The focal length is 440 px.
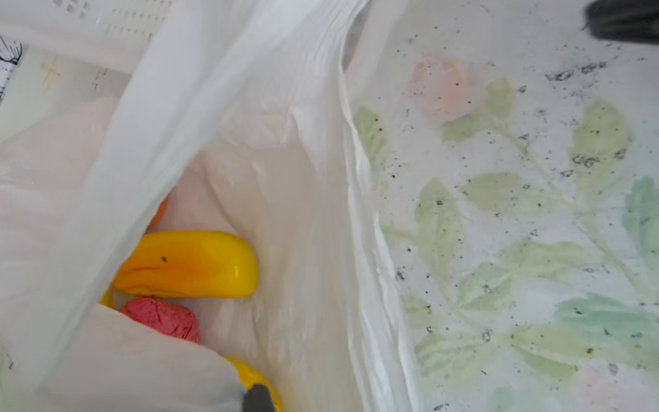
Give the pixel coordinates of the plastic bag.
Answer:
[247, 55]

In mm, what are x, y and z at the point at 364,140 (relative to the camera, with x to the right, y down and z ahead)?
(22, -46, 333)

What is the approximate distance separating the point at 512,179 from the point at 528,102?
0.05m

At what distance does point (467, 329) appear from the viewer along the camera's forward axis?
1.004 ft

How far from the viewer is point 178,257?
311 mm

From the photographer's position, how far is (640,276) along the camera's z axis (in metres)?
0.29

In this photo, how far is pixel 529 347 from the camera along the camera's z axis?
0.30 meters

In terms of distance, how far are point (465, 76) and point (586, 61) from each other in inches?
2.68

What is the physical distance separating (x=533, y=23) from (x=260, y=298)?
0.26 metres

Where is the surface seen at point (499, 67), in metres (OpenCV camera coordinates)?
(0.109, -0.089, 0.317)

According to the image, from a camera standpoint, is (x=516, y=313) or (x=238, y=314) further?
(x=238, y=314)

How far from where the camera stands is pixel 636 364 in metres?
0.29

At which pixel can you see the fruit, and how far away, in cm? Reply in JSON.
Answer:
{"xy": [190, 264], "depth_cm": 30.9}

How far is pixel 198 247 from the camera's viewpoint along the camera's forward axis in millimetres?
311

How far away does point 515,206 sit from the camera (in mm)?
307

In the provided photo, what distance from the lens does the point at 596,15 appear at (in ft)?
0.39

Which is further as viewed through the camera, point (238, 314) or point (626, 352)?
point (238, 314)

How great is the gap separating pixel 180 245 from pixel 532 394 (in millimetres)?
234
